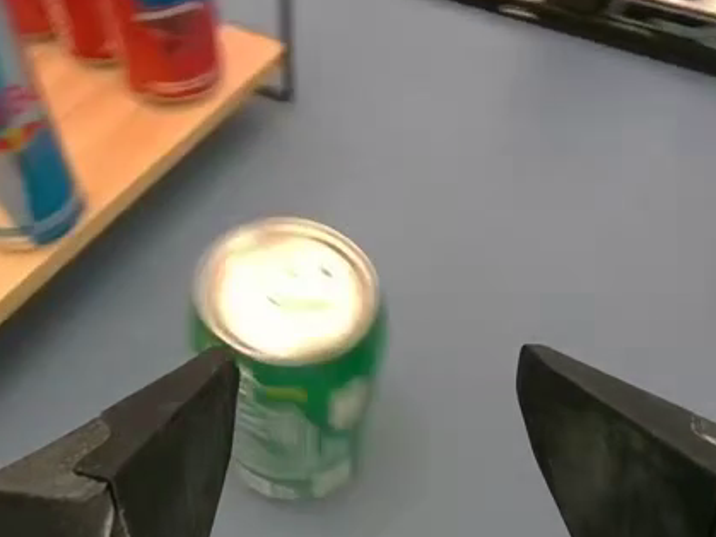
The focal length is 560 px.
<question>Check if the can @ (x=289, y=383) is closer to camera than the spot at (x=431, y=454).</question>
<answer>yes</answer>
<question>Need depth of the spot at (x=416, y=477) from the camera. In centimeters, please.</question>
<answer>25.7 cm</answer>
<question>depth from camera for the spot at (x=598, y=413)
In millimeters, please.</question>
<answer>81 mm</answer>
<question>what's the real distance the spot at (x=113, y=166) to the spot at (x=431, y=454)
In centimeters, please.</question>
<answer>23.7 cm</answer>
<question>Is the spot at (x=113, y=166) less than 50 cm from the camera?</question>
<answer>yes</answer>
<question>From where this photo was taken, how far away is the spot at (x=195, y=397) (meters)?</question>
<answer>0.081 m</answer>
